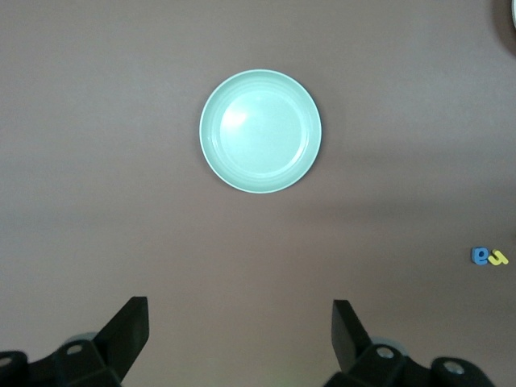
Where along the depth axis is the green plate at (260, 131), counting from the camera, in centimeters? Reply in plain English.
53.2 centimetres or so.

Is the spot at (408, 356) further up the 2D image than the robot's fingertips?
No.

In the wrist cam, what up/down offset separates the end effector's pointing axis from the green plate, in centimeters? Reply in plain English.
Moving 14.0 centimetres up aligns it.

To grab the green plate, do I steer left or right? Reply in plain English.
My answer: right.

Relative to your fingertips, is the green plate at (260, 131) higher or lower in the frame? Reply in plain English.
The green plate at (260, 131) is higher in the frame.

